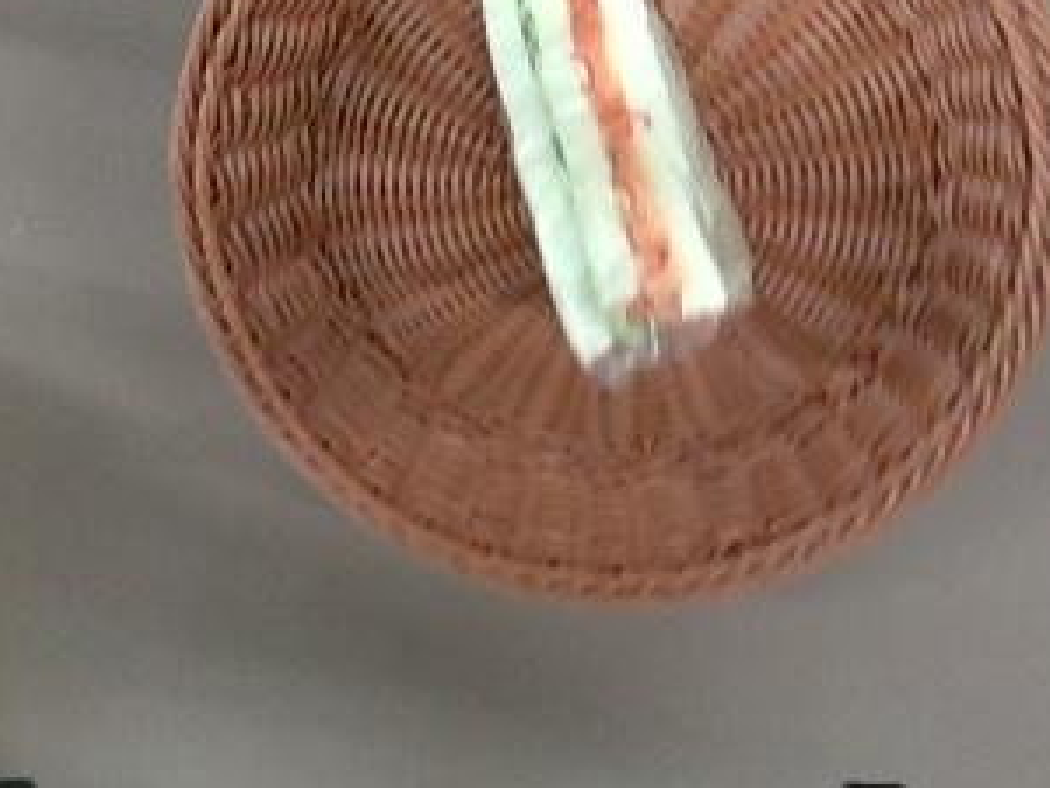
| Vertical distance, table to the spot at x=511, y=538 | 4 cm |
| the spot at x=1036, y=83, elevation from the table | 6 cm |
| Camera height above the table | 48 cm |
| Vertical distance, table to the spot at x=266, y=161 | 3 cm |
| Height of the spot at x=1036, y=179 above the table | 6 cm |
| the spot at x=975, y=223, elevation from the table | 3 cm |
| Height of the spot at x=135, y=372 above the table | 0 cm |
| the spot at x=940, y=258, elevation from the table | 2 cm |
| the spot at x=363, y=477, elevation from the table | 5 cm |
